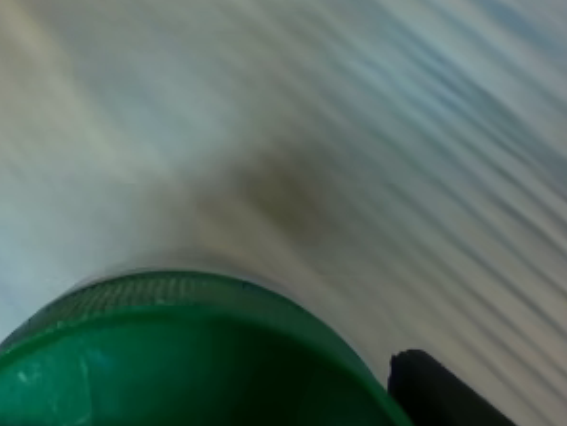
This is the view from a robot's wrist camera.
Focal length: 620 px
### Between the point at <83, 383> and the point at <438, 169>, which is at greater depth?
the point at <438, 169>

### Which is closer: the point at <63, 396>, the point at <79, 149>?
the point at <63, 396>

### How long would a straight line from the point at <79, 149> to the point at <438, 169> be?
12.1 cm

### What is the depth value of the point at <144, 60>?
20.2 cm

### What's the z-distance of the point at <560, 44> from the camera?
20.6 cm

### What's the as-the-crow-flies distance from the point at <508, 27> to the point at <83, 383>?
18.4 cm

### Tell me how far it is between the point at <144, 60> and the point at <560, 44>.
13.4 cm

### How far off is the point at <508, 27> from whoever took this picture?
20.4 cm

